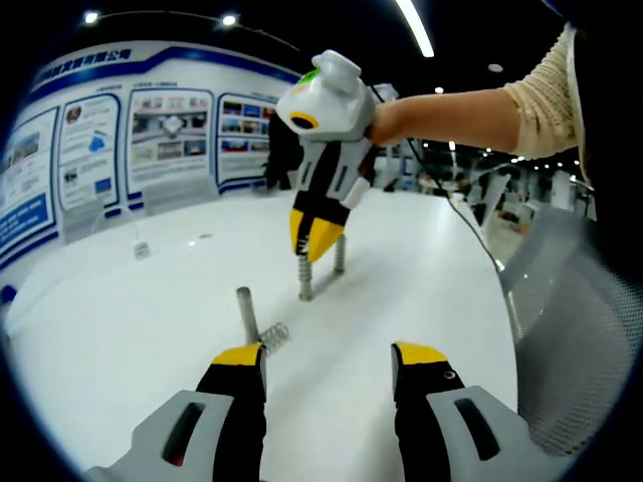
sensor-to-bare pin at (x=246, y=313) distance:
6 inches
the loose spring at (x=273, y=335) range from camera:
7 inches
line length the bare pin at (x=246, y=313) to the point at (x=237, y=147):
97 inches
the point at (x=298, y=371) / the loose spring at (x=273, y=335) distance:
2 inches
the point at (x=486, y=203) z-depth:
39 inches
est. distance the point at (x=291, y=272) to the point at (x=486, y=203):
49 inches
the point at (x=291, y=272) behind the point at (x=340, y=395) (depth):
7 inches
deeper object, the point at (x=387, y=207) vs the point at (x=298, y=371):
the point at (x=387, y=207)
